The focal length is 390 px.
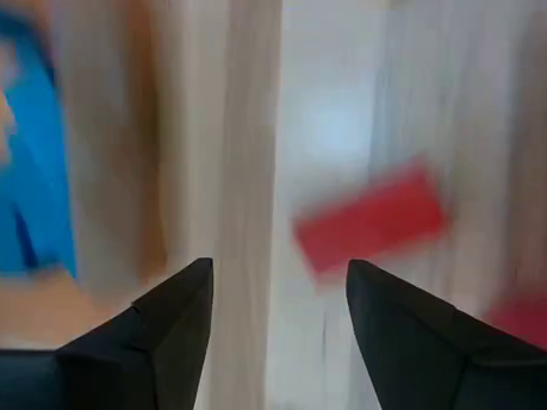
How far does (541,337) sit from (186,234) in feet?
0.544

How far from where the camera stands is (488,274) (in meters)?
0.163

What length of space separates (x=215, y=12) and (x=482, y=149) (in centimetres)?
13.2

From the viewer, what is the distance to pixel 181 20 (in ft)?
0.615

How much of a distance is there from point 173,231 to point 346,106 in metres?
0.111

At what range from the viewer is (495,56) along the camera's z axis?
0.492ft

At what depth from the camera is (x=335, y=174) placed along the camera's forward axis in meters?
0.176

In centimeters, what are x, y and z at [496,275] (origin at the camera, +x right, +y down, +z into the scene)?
(9.0, 2.9, 16.2)

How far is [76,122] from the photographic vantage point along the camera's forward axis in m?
0.177

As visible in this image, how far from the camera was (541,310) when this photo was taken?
158 millimetres

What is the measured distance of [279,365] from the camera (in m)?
0.201

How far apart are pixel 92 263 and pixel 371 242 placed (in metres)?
0.135

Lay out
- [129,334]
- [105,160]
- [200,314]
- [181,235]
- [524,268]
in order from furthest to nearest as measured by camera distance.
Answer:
[181,235] → [105,160] → [524,268] → [200,314] → [129,334]

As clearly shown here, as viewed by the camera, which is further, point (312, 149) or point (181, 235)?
point (181, 235)

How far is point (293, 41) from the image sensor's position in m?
0.172

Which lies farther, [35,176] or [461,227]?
[35,176]

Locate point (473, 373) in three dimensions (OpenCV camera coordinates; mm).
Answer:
(29, 25, 58)
